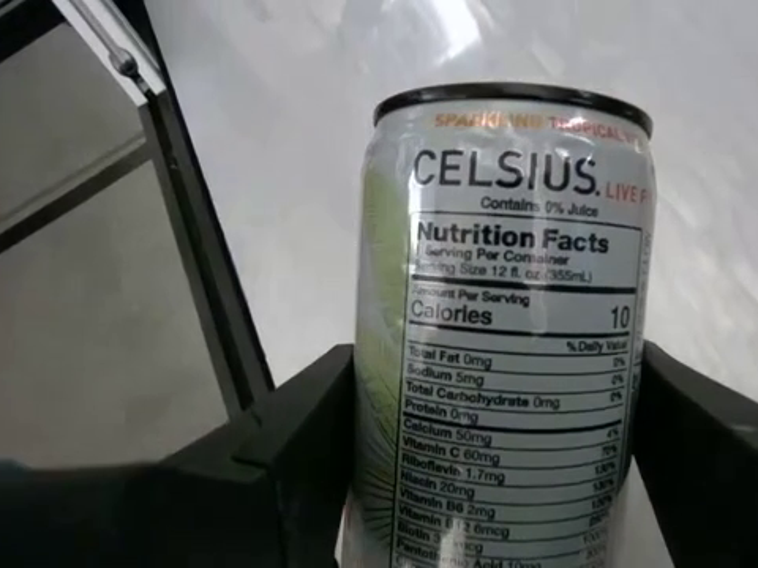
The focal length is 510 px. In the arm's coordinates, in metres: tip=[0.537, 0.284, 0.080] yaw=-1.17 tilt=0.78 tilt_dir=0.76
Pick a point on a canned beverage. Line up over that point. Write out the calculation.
Canned beverage: pixel (499, 316)
Where the gripper would land: (499, 370)
Offset right in the picture ≈ 0.008 m
Offset up in the picture ≈ 0.002 m
Picture right, in the arm's axes = (cos(yaw), sin(yaw)) = (cos(-1.17), sin(-1.17)) = (0.390, -0.921)
Picture up, in the arm's axes = (-sin(yaw), cos(yaw)) = (0.921, 0.390)
Move = offset right × picture right + offset up × picture up = 0.008 × (0.390, -0.921) + 0.002 × (0.921, 0.390) = (0.005, -0.007) m
New position = tip + move = (0.537, 0.284) + (0.005, -0.007) = (0.542, 0.277) m
Length of the move = √(0.005² + (-0.007)²) = 0.009 m
Lined up before the move (within 0.02 m)? 0.009 < 0.02, so yes
